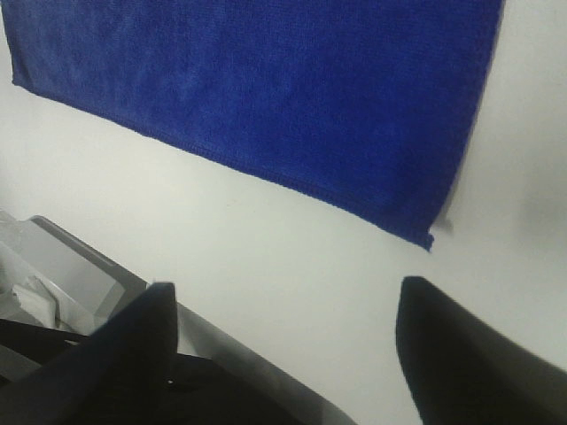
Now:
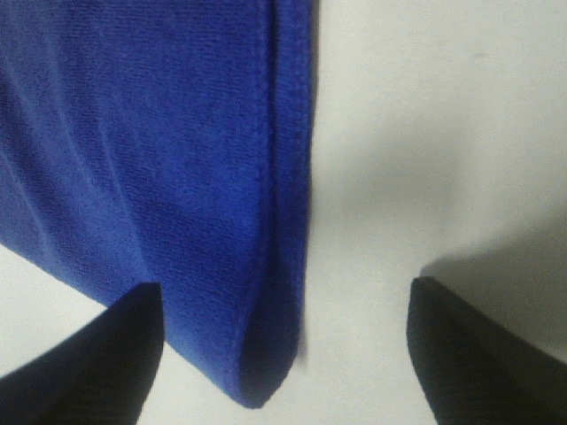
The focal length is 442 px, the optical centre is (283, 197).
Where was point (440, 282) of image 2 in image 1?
on the gripper
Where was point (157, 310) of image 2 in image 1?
on the gripper
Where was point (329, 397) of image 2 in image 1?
out of view
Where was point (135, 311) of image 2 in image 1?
on the gripper
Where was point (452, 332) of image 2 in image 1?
on the gripper
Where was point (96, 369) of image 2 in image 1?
on the gripper
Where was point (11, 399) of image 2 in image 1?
on the gripper
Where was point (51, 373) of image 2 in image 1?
on the gripper
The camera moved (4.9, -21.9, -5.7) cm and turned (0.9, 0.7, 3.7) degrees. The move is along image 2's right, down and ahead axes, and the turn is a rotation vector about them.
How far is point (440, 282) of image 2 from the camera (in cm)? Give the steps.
In image 1: it moves with the camera, so can't triangulate
Depth: about 11.2 cm
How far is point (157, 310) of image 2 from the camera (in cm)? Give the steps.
In image 1: it moves with the camera, so can't triangulate
Depth: about 11.2 cm
